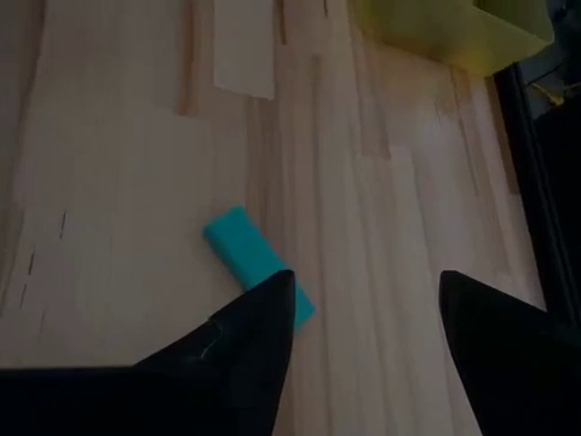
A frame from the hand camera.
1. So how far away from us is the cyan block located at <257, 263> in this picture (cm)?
approx. 22.2 centimeters
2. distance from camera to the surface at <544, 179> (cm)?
approx. 35.4 centimeters
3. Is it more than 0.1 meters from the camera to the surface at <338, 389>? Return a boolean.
true
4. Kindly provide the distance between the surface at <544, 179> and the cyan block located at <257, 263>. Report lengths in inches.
approx. 11.8 inches
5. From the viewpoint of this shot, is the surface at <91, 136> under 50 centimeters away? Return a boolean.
true
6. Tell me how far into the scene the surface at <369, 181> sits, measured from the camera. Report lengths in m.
approx. 0.289 meters
